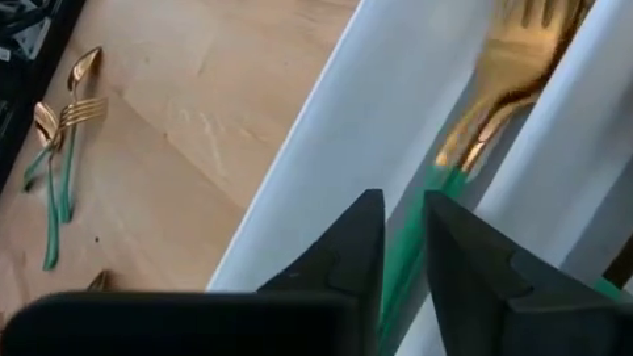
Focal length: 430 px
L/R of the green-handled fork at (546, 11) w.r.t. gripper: right
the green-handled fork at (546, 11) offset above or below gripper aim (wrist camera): 4.4 cm up
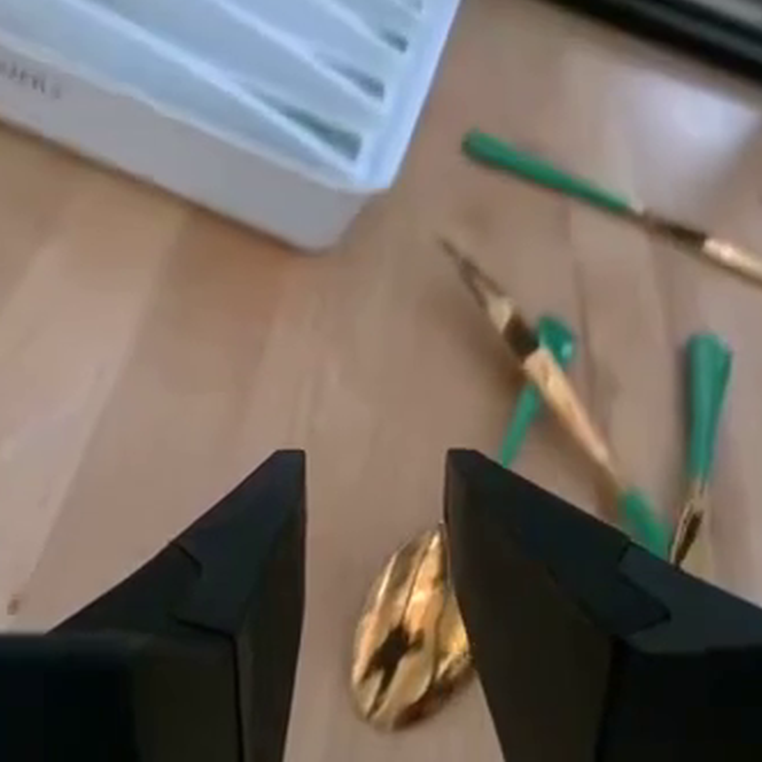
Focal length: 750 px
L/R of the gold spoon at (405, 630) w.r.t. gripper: right
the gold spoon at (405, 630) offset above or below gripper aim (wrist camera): 9.9 cm down
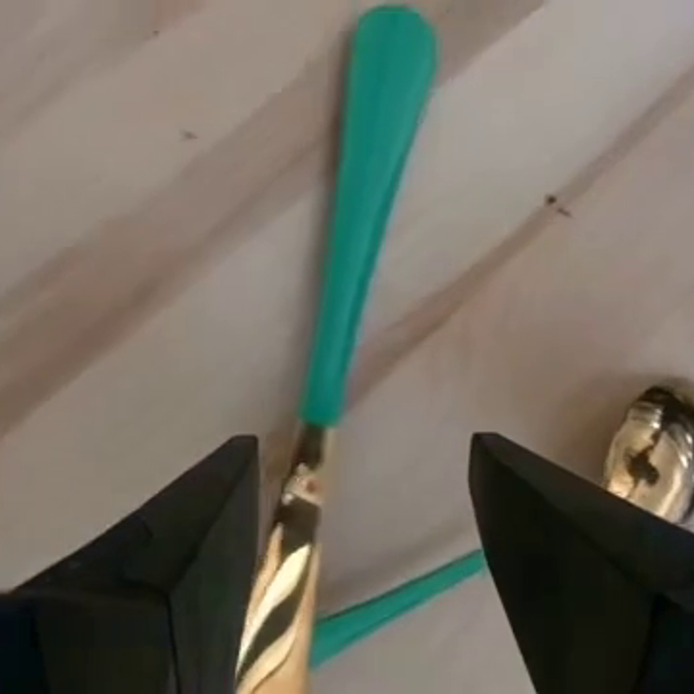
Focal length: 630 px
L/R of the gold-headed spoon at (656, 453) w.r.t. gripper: right
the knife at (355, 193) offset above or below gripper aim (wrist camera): 3.9 cm up
